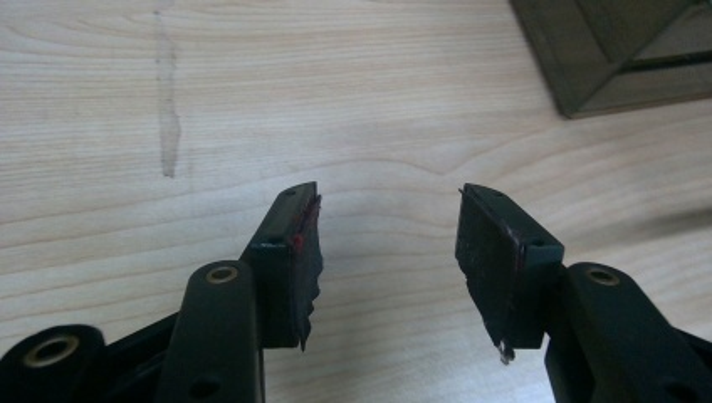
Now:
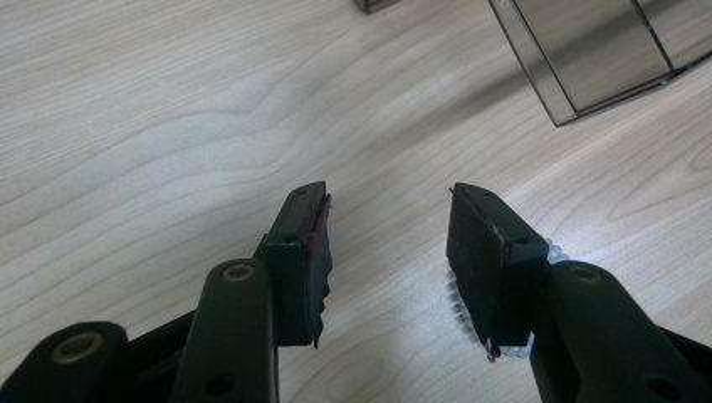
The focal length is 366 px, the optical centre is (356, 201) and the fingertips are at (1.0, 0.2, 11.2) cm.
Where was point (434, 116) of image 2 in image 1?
[615, 228]
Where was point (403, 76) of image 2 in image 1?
[590, 183]
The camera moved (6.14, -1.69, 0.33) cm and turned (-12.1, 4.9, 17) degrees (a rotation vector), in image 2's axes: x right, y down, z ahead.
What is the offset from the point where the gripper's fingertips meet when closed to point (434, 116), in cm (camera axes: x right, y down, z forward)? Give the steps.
In image 1: (615, 228)
Lens distortion: small
With the camera's turn undone = (615, 228) rotated by (12.1, -4.9, -17) degrees = (563, 81)
Disparity in x = 563 - 434 = 129 px
Pixels from centre = 563 - 356 = 207 px
Depth = (focal length * move right - pixels from centre * move ahead) / disparity = (366 * 6.14 - 207 * 0.33) / 129 = (2247.24 - 68.31) / 129 = 2178.93 / 129 = 16.9 cm
Right of the camera = (x - centre x) * depth / focal length = (434 - 356) * 16.9 / 366 = 3.6 cm
Down from the camera = (y - centre y) * depth / focal length = (116 - 201) * 16.9 / 366 = -3.9 cm
Offset = (right, down, depth) - fingertips = (3.6, -3.9, 16.9) - (1.0, 0.2, 11.2) = (2.6, -4.1, 5.7) cm
Between the fingers? no
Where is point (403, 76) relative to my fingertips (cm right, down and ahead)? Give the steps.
In image 1: (590, 183)
Lens distortion: small
With the camera's turn undone = (590, 183) rotated by (12.1, -4.9, -17) degrees = (533, 43)
Disparity in x = 533 - 403 = 130 px
Pixels from centre = 533 - 356 = 177 px
Depth = (focal length * move right - pixels from centre * move ahead) / disparity = (366 * 6.14 - 177 * 0.33) / 130 = (2247.24 - 58.41) / 130 = 2188.83 / 130 = 16.8 cm
Right of the camera = (x - centre x) * depth / focal length = (403 - 356) * 16.8 / 366 = 2.2 cm
Down from the camera = (y - centre y) * depth / focal length = (76 - 201) * 16.8 / 366 = -5.7 cm
Offset = (right, down, depth) - fingertips = (2.2, -5.7, 16.8) - (1.0, 0.2, 11.2) = (1.2, -5.9, 5.6) cm
Between the fingers? no
